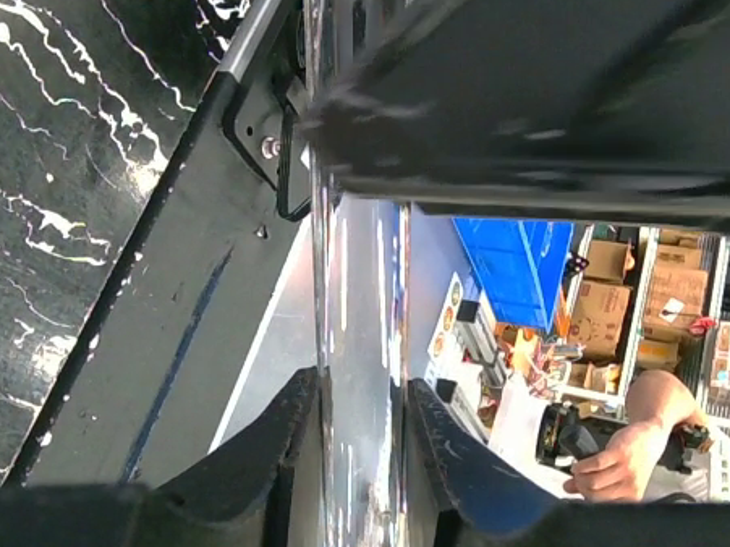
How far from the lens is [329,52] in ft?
0.357

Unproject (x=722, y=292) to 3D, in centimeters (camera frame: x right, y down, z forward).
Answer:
(195.2, 10.2, 338.9)

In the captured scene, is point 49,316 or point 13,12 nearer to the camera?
point 13,12

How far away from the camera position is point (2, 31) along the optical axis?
0.837 ft

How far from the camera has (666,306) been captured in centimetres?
340.1

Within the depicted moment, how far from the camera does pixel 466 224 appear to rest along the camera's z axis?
0.742m

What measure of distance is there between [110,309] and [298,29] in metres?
0.214

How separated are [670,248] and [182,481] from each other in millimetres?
3979

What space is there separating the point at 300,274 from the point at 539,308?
516 mm

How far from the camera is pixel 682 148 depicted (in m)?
0.070

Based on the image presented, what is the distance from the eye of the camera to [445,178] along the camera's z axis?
7.7 cm

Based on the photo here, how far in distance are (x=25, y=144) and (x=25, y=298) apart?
6.6 cm

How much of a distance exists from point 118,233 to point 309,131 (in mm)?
262

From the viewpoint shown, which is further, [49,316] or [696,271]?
[696,271]

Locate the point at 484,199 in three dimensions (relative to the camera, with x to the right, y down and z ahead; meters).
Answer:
(0.015, -0.009, 0.077)

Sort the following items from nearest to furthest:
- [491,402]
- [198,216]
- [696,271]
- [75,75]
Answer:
[75,75] → [198,216] → [491,402] → [696,271]

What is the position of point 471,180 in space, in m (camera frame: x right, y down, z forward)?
(0.013, -0.011, 0.076)

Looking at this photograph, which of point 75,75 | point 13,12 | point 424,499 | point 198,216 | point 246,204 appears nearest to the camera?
point 424,499

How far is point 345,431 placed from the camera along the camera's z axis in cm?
12.2

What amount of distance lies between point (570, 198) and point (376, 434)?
2.67 inches

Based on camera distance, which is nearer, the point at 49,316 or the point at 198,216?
the point at 49,316

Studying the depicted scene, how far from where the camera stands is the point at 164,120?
1.104ft

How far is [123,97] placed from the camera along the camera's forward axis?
311 millimetres
